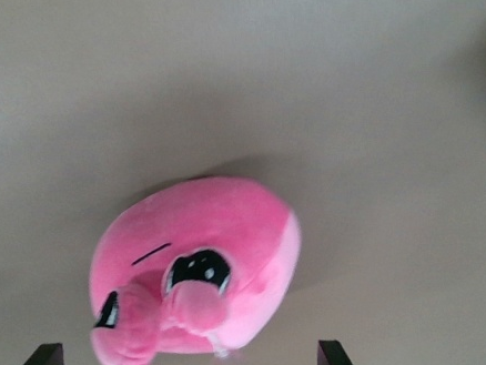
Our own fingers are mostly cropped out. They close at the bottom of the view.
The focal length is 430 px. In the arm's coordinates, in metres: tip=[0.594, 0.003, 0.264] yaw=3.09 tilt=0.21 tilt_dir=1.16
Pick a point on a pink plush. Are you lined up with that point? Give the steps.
Pink plush: at (193, 265)
Spot straight below the gripper: (221, 196)
Offset right in the image ≈ -0.013 m
Offset up in the image ≈ -0.021 m
Image right, in the arm's axes = (cos(yaw), sin(yaw)) = (cos(3.09), sin(3.09)) = (-0.999, 0.052)
Image up, in the arm's axes = (-sin(yaw), cos(yaw)) = (-0.052, -0.999)
Move = offset right × image right + offset up × image up = -0.013 × (-0.999, 0.052) + (-0.021) × (-0.052, -0.999) = (0.014, 0.020) m
New position = tip + move = (0.594, 0.003) + (0.014, 0.020) = (0.608, 0.023) m
Distance to move = √(0.014² + 0.020²) = 0.024 m
Lined up (within 0.02 m)? 0.024 ≥ 0.02, so no
